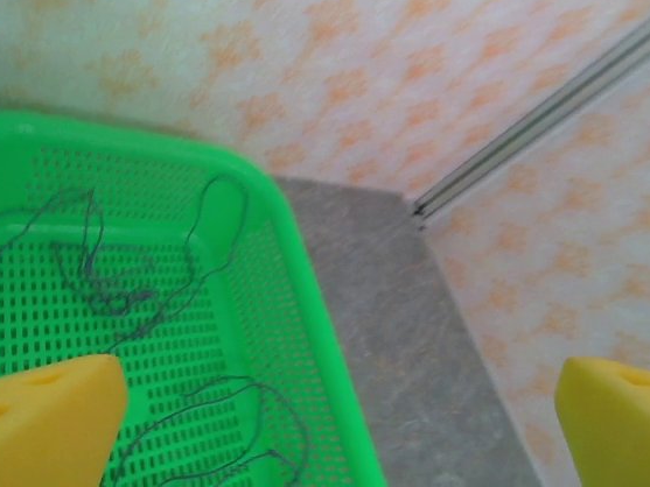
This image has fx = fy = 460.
(1) what's the forward distance to the green basket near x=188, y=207 from the fingertips along the approach axis
I need it in cm. Answer in a sentence.
Solution: The axial distance from the jaws to the green basket is 31.6 centimeters.
(2) What's the horizontal offset of the green basket from the tool tip in this view? I need it in cm. Answer in a sentence.
Solution: The left/right gap between the gripper fingers and the green basket measures 14.2 centimeters to the left.
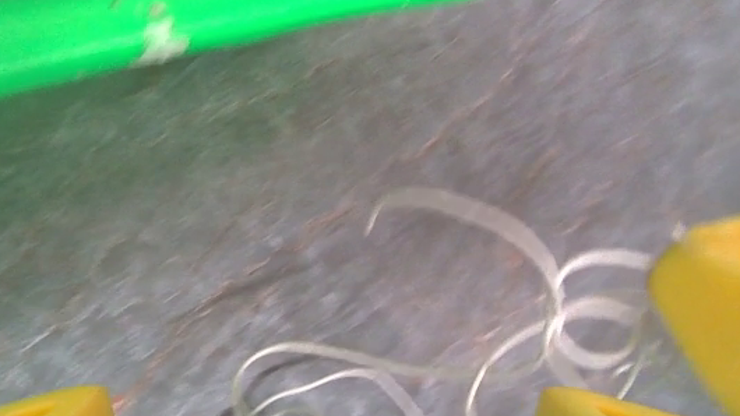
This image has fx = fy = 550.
(3) what's the forward distance to the green basket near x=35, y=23 from the fingertips along the approach axis
I need it in cm. Answer in a sentence.
Solution: The axial distance from the jaws to the green basket is 2.5 centimeters.
(4) What's the horizontal offset of the green basket from the tool tip in this view? I need it in cm. Answer in a sentence.
Solution: The left/right gap between the gripper fingers and the green basket measures 4.8 centimeters to the left.
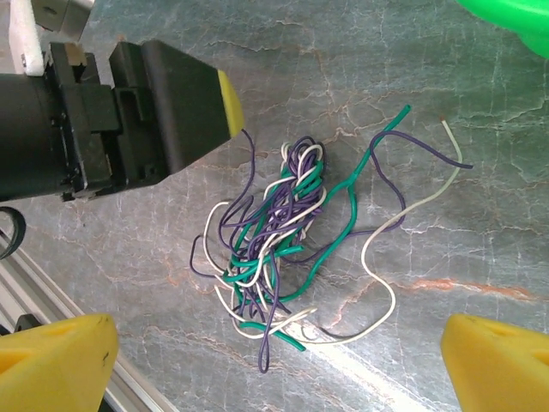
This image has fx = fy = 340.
(5) what's the forward distance to the green basket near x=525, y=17 from the fingertips along the approach axis
I need it in cm. Answer in a sentence.
Solution: The axial distance from the jaws to the green basket is 3.6 centimeters.
(6) What's the horizontal offset of the green basket from the tool tip in this view? I need it in cm. Answer in a sentence.
Solution: The left/right gap between the gripper fingers and the green basket measures 6.8 centimeters to the right.
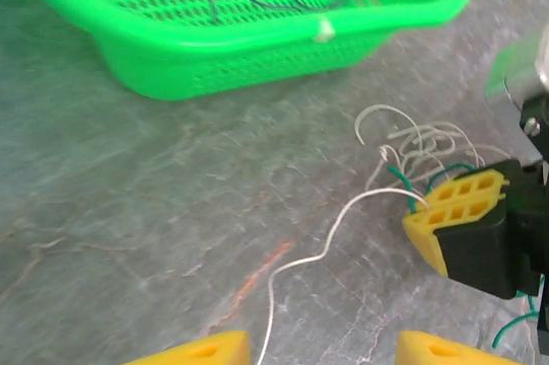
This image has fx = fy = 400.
(7) what's the forward distance to the green basket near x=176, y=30 from the fingertips along the approach axis
I need it in cm. Answer in a sentence.
Solution: The axial distance from the jaws to the green basket is 10.2 centimeters.
(8) What's the horizontal offset of the green basket from the tool tip in this view? I need it in cm. Answer in a sentence.
Solution: The left/right gap between the gripper fingers and the green basket measures 5.9 centimeters to the left.
